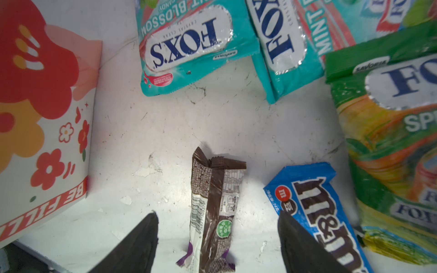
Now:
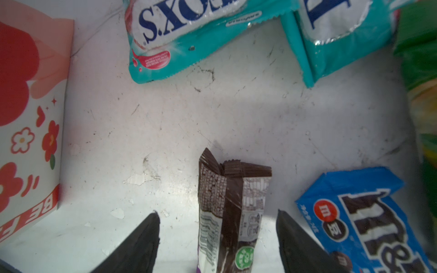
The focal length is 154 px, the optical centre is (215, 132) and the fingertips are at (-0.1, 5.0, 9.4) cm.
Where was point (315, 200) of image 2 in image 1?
[276, 186]
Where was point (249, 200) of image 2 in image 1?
[228, 185]
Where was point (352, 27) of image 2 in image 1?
[296, 64]
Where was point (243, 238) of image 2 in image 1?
[223, 214]
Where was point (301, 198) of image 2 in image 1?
[268, 185]
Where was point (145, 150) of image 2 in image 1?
[151, 149]
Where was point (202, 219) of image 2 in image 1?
[193, 200]
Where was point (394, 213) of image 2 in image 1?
[328, 194]
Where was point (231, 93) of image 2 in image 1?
[218, 106]
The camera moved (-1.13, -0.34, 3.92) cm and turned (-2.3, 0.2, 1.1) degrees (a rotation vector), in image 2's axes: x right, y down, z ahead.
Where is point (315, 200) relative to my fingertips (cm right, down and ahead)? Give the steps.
In image 1: (276, 186)
Lens distortion: small
Corrected for the turn = (276, 186) rotated by (2.3, -0.2, -1.1) degrees = (276, 178)
Disparity in x = 276 - 315 = -39 px
Pixels from centre = 276 - 215 = 61 px
Depth = (focal length * move right - pixels from centre * move ahead) / disparity = (154 * (-1.13) - 61 * 3.92) / (-39) = (-174.02 - 239.12) / (-39) = -413.14 / (-39) = 10.6 cm
Right of the camera ≈ 6.9 cm
Down from the camera ≈ 4.4 cm
From the fingertips = (right, down, depth) - fingertips = (6.9, 4.4, 10.6) - (-0.1, 5.0, 9.4) = (7.0, -0.6, 1.2) cm
Between the fingers? no
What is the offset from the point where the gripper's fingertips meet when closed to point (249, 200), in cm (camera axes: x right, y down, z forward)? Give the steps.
In image 1: (228, 185)
Lens distortion: small
Corrected for the turn = (228, 185) rotated by (2.3, -0.2, -1.1) degrees = (228, 178)
Disparity in y = 178 - 200 = -22 px
Pixels from centre = 178 - 132 = 46 px
Depth = (focal length * move down - pixels from centre * move ahead) / disparity = (154 * (-0.34) - 46 * 3.92) / (-22) = (-52.36 - 180.32) / (-22) = -232.68 / (-22) = 10.6 cm
Right of the camera ≈ 2.3 cm
Down from the camera ≈ 4.4 cm
From the fingertips = (right, down, depth) - fingertips = (2.3, 4.4, 10.6) - (-0.1, 5.0, 9.4) = (2.4, -0.6, 1.2) cm
Between the fingers? maybe
